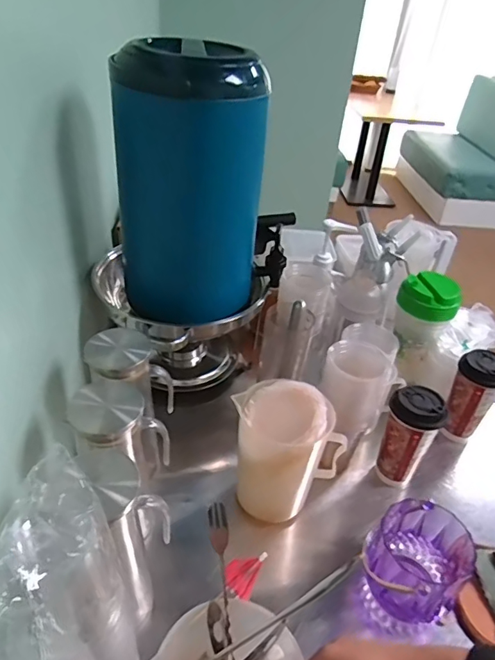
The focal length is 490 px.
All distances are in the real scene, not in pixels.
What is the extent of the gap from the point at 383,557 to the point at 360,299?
442 mm

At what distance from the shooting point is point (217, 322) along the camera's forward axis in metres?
0.89

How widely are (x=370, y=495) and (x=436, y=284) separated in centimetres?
44.3

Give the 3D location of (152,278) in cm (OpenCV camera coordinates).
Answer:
(-17.0, -9.2, 87.0)

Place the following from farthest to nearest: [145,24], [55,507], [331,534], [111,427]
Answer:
[145,24] → [331,534] → [111,427] → [55,507]

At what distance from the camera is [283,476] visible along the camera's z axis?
0.71 metres

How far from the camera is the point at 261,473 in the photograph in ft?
2.33

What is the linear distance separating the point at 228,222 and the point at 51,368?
38.2cm

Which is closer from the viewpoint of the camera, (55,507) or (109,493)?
(55,507)

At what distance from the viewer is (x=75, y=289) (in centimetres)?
83.5

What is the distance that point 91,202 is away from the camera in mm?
917

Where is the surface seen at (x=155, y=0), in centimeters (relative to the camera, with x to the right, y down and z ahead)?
(-34.4, -123.1, 181.9)

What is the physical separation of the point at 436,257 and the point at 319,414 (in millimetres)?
684

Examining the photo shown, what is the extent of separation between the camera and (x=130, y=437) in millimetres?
616

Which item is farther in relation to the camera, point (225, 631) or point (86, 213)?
point (86, 213)

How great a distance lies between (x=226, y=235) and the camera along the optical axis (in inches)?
34.19

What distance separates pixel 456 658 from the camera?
15.66 inches

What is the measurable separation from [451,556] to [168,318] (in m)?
0.59

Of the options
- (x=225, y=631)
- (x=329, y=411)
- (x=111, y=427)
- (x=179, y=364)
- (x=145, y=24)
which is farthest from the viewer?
(x=145, y=24)

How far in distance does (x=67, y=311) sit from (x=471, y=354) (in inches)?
27.89

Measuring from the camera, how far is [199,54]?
672 mm

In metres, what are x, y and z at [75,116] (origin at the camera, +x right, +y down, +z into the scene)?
(-0.280, -0.348, 0.791)

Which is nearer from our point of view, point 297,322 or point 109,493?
point 109,493
